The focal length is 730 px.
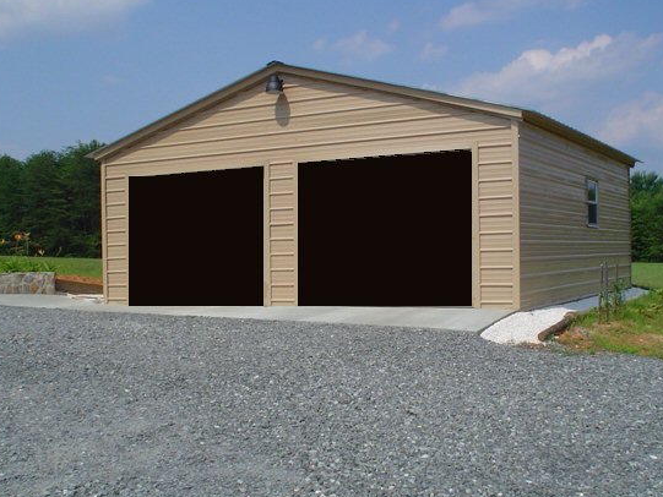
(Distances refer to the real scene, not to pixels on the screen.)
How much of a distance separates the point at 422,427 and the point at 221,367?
2.51 meters

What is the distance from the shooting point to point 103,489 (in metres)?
4.05

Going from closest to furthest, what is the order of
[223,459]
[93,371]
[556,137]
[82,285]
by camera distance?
[223,459]
[93,371]
[556,137]
[82,285]

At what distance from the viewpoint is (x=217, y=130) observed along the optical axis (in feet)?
42.2

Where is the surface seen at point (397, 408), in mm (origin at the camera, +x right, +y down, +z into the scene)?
(503, 1214, 5567)

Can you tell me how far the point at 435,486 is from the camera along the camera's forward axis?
4014 millimetres

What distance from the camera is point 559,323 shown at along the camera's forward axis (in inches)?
362

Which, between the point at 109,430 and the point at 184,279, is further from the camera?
the point at 184,279

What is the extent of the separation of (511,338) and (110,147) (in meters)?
8.60

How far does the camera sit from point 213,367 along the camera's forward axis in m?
6.96

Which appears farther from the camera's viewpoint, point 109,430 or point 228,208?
point 228,208

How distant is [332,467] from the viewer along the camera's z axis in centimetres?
432

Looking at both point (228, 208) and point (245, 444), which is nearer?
point (245, 444)

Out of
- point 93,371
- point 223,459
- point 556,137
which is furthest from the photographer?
point 556,137

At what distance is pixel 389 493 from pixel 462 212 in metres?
7.66

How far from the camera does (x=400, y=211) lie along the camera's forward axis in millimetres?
12492

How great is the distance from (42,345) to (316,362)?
3.17 m

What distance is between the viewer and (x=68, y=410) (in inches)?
222

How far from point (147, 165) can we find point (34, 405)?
8.32 metres

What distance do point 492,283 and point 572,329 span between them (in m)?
1.48

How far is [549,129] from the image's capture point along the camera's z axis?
38.2ft

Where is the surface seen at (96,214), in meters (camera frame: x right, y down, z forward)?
(-11.01, -1.58, 34.76)

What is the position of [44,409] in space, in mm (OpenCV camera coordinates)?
(-2186, 1229, 5678)
